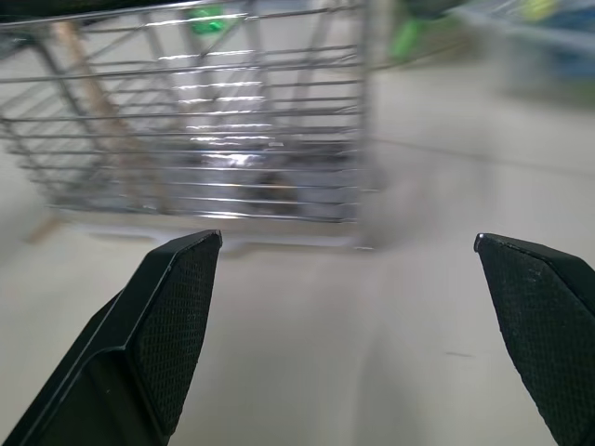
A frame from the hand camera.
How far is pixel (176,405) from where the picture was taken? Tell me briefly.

6.9 cm from the camera.

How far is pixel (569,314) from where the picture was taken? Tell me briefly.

6.5 cm from the camera.

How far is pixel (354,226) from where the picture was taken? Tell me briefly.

21.1 cm from the camera.

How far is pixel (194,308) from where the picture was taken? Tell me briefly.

8.1 cm from the camera.

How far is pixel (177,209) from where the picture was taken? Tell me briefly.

22.5 cm from the camera.

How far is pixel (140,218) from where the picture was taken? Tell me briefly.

23.5 cm from the camera.

